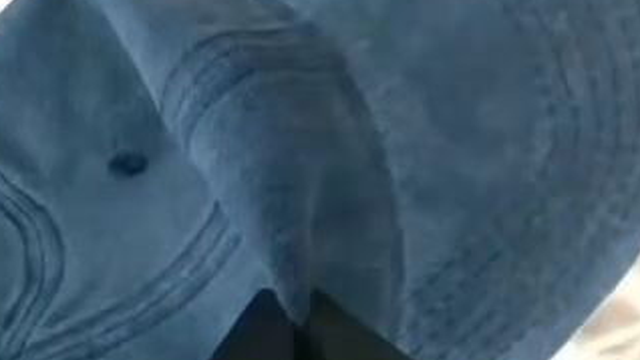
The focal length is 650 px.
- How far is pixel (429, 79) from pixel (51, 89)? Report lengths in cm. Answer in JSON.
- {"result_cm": 7.3}
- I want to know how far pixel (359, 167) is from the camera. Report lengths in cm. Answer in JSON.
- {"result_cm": 11.9}
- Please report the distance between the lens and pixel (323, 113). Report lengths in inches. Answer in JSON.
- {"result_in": 4.6}
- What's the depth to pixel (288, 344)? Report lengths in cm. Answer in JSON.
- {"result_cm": 8.3}
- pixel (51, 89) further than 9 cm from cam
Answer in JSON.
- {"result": true}
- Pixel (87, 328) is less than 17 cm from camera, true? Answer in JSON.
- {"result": true}
